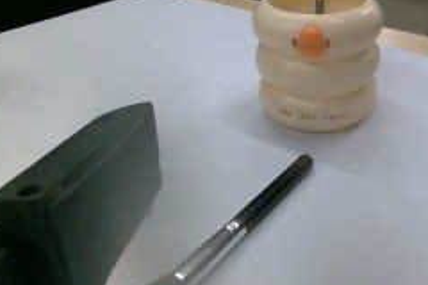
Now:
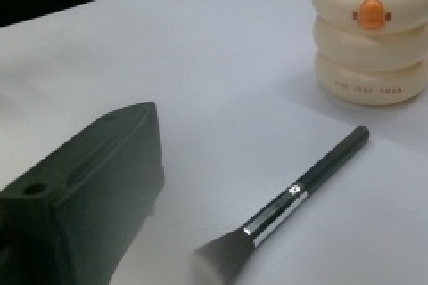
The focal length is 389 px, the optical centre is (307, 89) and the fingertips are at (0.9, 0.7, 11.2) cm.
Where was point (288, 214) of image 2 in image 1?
[226, 252]
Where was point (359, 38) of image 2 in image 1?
[300, 64]
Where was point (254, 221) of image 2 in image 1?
[187, 264]
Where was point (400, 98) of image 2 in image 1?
[344, 124]
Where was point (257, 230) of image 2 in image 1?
[191, 274]
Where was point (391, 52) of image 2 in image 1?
[333, 78]
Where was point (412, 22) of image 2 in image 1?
[352, 48]
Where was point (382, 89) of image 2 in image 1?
[325, 116]
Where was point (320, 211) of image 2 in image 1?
[262, 245]
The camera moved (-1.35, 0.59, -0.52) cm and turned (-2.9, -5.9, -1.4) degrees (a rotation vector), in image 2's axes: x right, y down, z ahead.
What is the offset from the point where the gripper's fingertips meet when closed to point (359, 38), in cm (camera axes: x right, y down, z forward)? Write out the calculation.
Match in image 1: (300, 64)
Lens distortion: small
Corrected for the turn = (300, 64) rotated by (2.9, 5.9, 1.4) degrees = (341, 44)
Disparity in x = 341 - 359 = -18 px
Pixels from centre = 341 - 307 = 34 px
Depth = (focal length * move right - pixels from centre * move ahead) / disparity = (389 * (-1.35) - 34 * (-0.52)) / (-18) = (-525.15 - (-17.68)) / (-18) = -507.47 / (-18) = 28.2 cm
Right of the camera = (x - centre x) * depth / focal length = (359 - 307) * 28.2 / 389 = 3.8 cm
Down from the camera = (y - centre y) * depth / focal length = (38 - 89) * 28.2 / 389 = -3.7 cm
From the fingertips = (right, down, depth) - fingertips = (3.8, -3.7, 28.2) - (0.9, 0.7, 11.2) = (2.9, -4.4, 17.0) cm
Would the fingertips close on that exact spot? no
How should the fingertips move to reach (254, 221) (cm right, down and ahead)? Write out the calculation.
Match in image 1: (187, 264)
Lens distortion: small
Corrected for the turn = (187, 264) rotated by (2.9, 5.9, 1.4) degrees = (228, 234)
Disparity in x = 228 - 254 = -26 px
Pixels from centre = 228 - 307 = -79 px
Depth = (focal length * move right - pixels from centre * move ahead) / disparity = (389 * (-1.35) - (-79) * (-0.52)) / (-26) = (-525.15 - 41.08) / (-26) = -566.23 / (-26) = 21.8 cm
Right of the camera = (x - centre x) * depth / focal length = (254 - 307) * 21.8 / 389 = -3.0 cm
Down from the camera = (y - centre y) * depth / focal length = (221 - 89) * 21.8 / 389 = 7.4 cm
From the fingertips = (right, down, depth) - fingertips = (-3.0, 7.4, 21.8) - (0.9, 0.7, 11.2) = (-3.9, 6.7, 10.6) cm
Would the fingertips close on that exact spot? no
